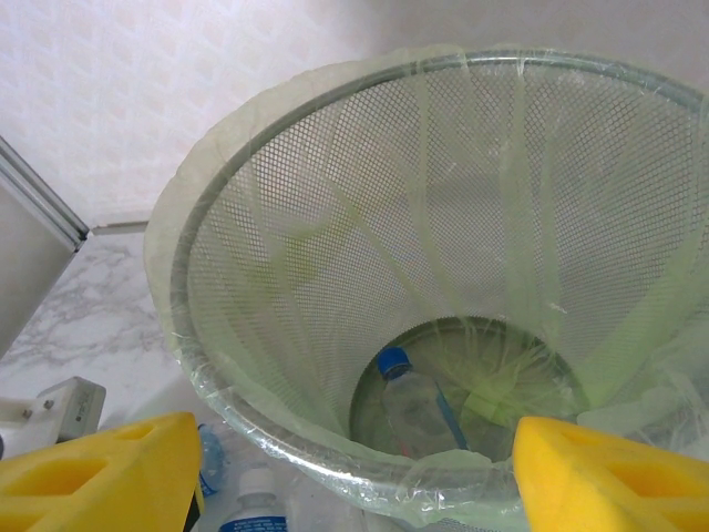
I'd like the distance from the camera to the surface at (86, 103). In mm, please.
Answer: 599
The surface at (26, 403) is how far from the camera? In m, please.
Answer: 0.271
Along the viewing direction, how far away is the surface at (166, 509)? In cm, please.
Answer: 7.9
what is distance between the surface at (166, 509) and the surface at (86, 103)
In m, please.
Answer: 0.676
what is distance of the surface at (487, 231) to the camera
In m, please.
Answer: 0.365
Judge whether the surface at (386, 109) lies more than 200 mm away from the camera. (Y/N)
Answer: Y
